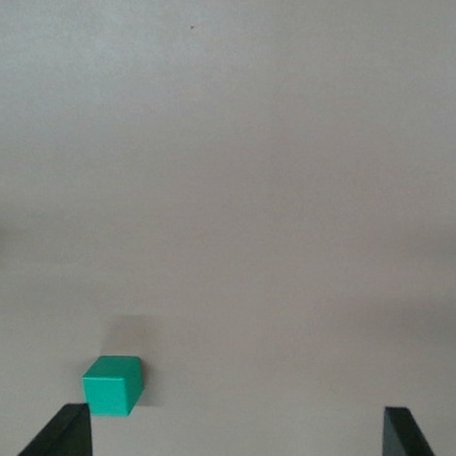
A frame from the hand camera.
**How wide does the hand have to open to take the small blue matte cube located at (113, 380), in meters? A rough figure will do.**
It measures about 0.07 meters.

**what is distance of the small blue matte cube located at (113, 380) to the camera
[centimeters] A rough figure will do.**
It's roughly 54 centimeters from the lens.

